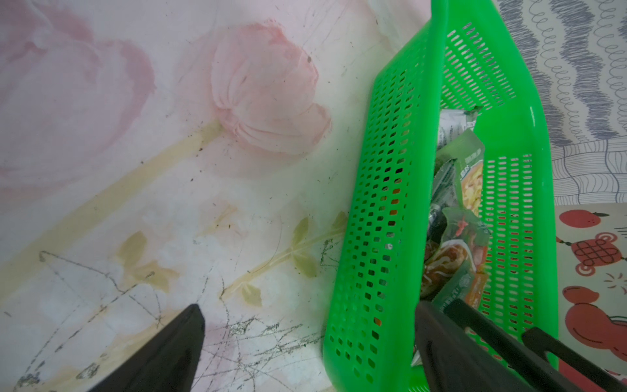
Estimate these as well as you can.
The camera sees the spot at pixel x=304, y=192 at a depth of 19.4 centimetres.
Seen from the camera, the spot at pixel x=375, y=233 lies at a depth of 15.7 centimetres.
Of the spot at pixel x=337, y=177 and the spot at pixel x=79, y=324, the lower depth value goes to the spot at pixel x=79, y=324.
